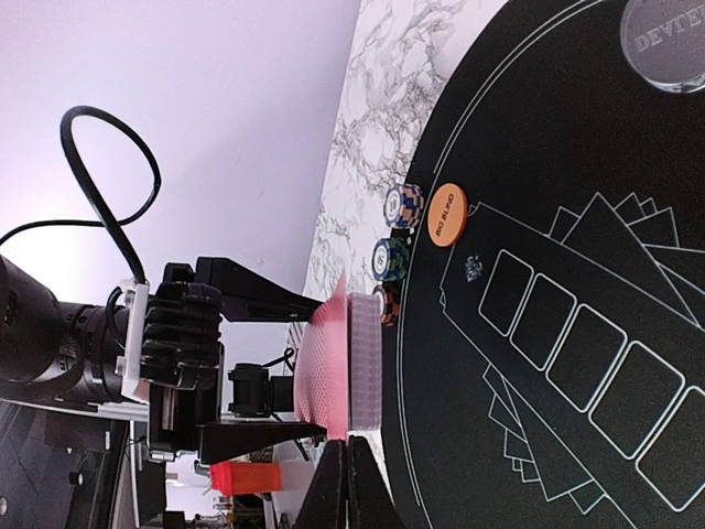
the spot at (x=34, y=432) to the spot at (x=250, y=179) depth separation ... 93.0 inches
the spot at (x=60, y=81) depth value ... 19.7 inches
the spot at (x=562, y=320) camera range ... 6.8 inches
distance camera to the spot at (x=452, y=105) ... 11.3 inches
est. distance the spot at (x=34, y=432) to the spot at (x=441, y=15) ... 198.4 inches
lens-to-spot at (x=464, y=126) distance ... 10.7 inches
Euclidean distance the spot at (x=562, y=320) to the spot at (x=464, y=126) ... 6.6 inches
